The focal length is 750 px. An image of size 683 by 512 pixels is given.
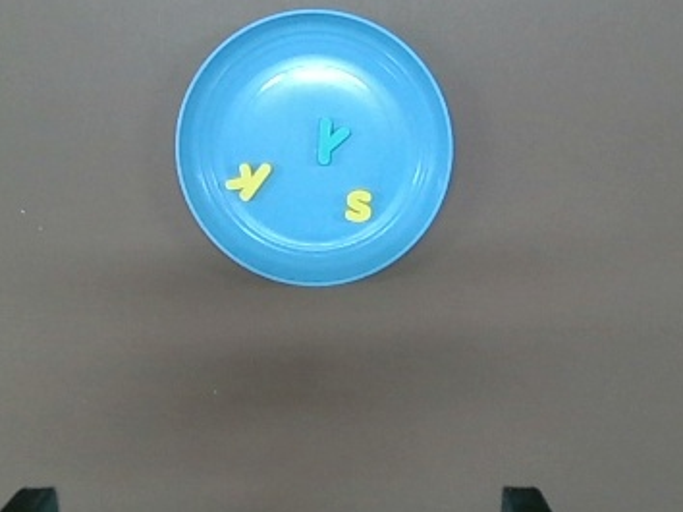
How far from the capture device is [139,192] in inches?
22.09

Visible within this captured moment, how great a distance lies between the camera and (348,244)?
560 millimetres

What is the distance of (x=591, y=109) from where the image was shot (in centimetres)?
55.7

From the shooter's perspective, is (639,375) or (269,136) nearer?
(269,136)

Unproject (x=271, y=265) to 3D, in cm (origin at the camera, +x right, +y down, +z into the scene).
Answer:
(-5.2, 0.7, 55.5)

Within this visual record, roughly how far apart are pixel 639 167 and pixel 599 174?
0.103 ft

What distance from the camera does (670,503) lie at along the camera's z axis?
62.9 cm

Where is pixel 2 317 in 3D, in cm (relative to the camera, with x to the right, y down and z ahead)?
(-26.4, 4.8, 57.9)

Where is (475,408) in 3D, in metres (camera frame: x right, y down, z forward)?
(0.107, 0.121, 0.606)

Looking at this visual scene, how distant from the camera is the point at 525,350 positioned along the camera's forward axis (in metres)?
0.60

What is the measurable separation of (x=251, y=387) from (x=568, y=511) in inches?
11.05

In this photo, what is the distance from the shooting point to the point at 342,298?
58.3 centimetres

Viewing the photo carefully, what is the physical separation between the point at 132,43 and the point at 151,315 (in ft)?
0.68

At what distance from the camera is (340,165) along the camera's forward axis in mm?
554

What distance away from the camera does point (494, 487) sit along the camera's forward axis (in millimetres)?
621

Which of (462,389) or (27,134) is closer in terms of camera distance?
(27,134)

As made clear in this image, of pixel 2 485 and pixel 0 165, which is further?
pixel 2 485

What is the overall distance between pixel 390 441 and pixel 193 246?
0.22 meters

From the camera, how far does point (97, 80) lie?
542mm

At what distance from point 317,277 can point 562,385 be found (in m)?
0.22

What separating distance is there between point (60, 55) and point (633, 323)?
1.584ft
